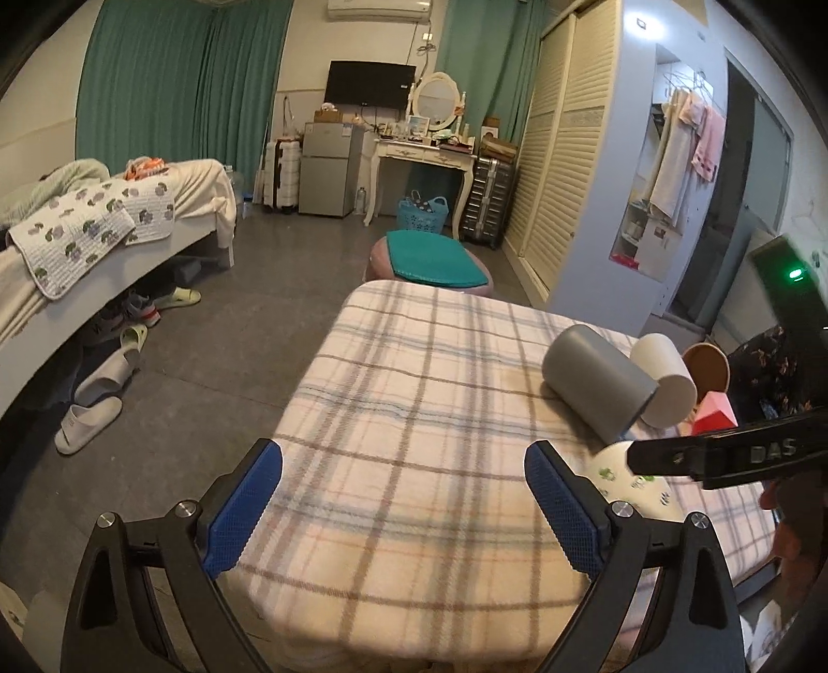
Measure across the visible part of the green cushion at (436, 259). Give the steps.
Actual span ≈ 19.3 cm
Endpoints: (388, 250), (479, 268)
Span in the image = √((479 − 388)² + (268 − 250)²) = 93 px
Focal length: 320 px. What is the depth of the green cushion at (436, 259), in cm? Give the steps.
Distance = focal length × actual span / span in the image = 320 × 19.3 / 93 = 66.4 cm
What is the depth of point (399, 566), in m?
0.147
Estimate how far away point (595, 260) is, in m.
1.216
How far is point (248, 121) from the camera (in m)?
2.236
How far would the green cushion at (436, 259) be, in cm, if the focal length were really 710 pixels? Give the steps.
Distance = focal length × actual span / span in the image = 710 × 19.3 / 93 = 147.3 cm
